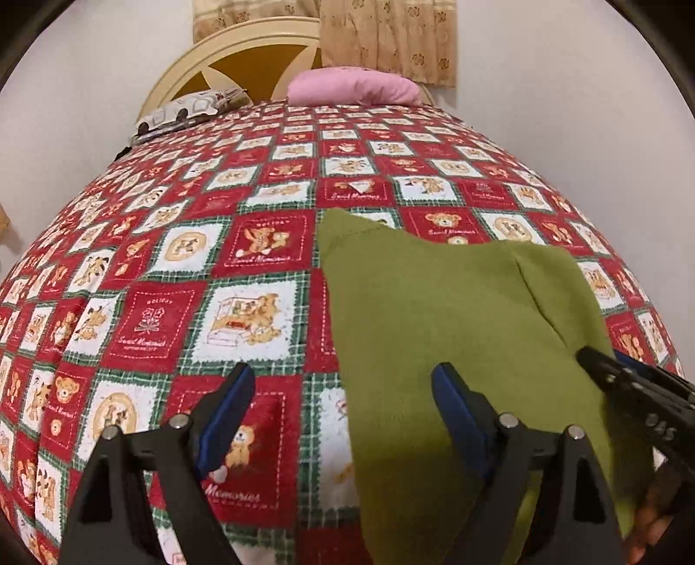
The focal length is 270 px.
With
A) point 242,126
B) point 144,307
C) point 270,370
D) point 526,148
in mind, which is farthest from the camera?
point 526,148

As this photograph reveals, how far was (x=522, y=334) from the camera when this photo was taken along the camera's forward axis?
0.450 ft

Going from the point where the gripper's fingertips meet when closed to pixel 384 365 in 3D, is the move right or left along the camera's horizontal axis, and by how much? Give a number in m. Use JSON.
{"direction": "right", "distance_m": 0.024}

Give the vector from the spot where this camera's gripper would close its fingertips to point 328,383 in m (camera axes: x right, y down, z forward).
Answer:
(-0.006, 0.017, 0.022)

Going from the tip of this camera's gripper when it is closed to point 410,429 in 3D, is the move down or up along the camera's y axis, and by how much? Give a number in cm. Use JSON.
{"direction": "down", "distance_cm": 2.8}

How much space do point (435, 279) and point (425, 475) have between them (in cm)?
11.8

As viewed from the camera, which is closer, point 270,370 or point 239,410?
point 239,410

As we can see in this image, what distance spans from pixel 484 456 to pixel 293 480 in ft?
0.321

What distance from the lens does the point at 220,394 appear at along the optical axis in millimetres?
86

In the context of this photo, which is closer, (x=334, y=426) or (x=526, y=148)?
(x=334, y=426)

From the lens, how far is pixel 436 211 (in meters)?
0.286

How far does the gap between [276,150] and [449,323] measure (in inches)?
18.19

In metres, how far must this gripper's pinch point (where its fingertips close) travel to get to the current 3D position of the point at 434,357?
0.050

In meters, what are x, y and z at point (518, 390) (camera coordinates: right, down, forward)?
(0.098, 0.051, 0.115)

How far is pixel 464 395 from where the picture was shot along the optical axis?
87mm

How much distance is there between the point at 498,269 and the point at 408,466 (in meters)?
0.146

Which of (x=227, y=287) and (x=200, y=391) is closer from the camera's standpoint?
(x=200, y=391)

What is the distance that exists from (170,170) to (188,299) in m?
0.466

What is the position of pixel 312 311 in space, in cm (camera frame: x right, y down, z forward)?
(-1.9, 1.1, 19.0)

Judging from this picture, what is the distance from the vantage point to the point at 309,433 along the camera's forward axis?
0.131 metres

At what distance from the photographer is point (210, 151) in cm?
50.7

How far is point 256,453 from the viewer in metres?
0.123

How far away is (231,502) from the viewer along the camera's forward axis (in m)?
0.101

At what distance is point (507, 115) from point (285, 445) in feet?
6.981

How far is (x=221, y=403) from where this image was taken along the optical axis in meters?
0.082

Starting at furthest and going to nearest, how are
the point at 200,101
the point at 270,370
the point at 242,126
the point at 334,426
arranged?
the point at 200,101
the point at 242,126
the point at 270,370
the point at 334,426

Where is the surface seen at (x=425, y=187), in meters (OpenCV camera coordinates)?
(0.111, -0.140, 0.310)
